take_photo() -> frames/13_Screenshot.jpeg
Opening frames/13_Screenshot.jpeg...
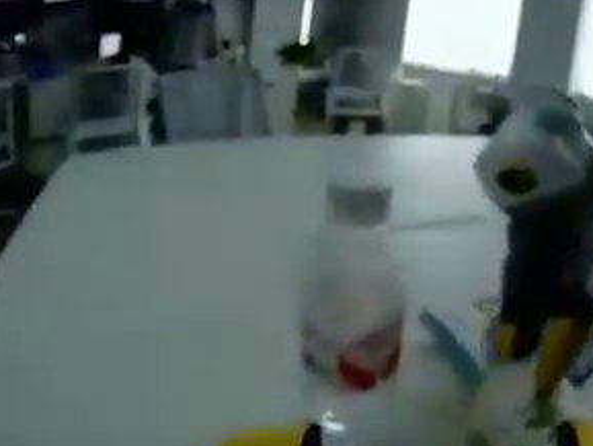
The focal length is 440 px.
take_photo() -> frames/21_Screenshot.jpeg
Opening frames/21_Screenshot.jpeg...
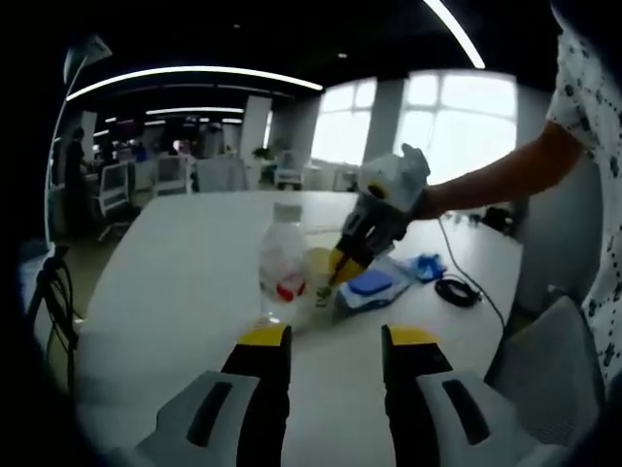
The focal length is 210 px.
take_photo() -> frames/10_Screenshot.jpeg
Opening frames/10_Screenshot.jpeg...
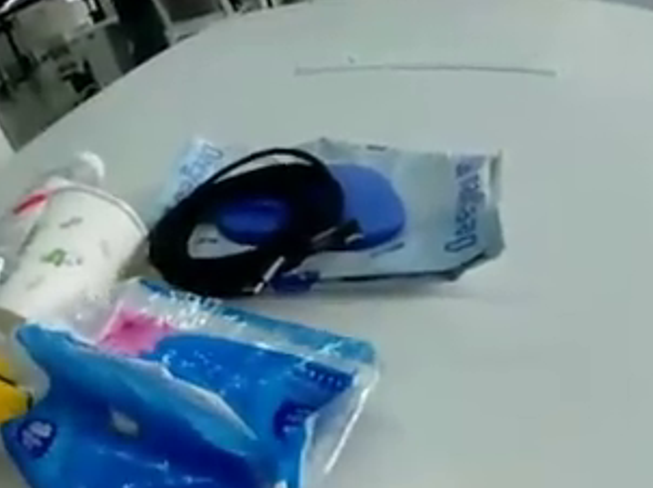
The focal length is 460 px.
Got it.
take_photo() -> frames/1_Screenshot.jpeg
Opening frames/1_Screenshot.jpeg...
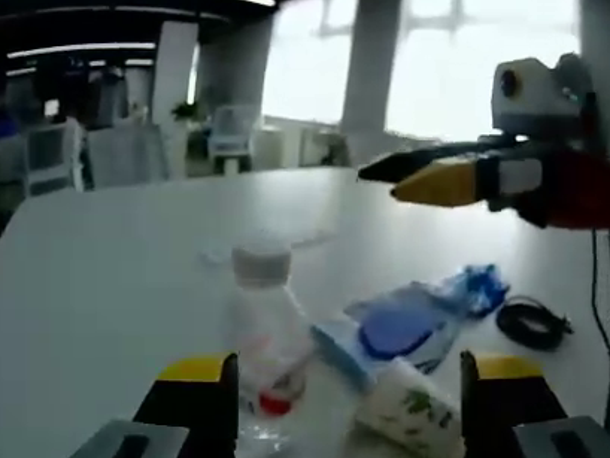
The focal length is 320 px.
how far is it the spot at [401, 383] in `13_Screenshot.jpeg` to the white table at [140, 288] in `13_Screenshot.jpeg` ~0.292 m
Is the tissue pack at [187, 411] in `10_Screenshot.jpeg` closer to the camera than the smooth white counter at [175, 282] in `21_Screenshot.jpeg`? Yep
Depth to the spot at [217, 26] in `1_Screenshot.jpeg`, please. ~5.058 m
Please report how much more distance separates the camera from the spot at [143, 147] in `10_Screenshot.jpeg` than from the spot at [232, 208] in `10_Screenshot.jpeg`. ~0.166 m
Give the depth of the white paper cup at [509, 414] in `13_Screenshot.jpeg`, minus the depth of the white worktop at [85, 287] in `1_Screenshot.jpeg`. -0.172 m
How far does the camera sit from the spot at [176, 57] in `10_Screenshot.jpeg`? ~0.798 m
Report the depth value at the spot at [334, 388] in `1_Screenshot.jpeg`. ~0.287 m
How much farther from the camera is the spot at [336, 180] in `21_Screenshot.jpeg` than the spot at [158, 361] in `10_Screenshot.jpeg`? 3.124 m
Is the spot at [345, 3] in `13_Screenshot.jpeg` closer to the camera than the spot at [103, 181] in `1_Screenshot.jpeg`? Nope
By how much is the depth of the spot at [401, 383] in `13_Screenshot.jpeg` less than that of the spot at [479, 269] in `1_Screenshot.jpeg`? 0.177 m
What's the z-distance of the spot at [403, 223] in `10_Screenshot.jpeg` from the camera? ~0.233 m
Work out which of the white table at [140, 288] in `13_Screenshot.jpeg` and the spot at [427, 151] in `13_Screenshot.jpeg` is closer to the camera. The white table at [140, 288] in `13_Screenshot.jpeg`
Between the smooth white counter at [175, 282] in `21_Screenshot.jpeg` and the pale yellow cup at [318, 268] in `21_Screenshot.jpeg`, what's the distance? ~0.272 m
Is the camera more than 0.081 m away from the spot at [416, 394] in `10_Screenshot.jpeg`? Yep
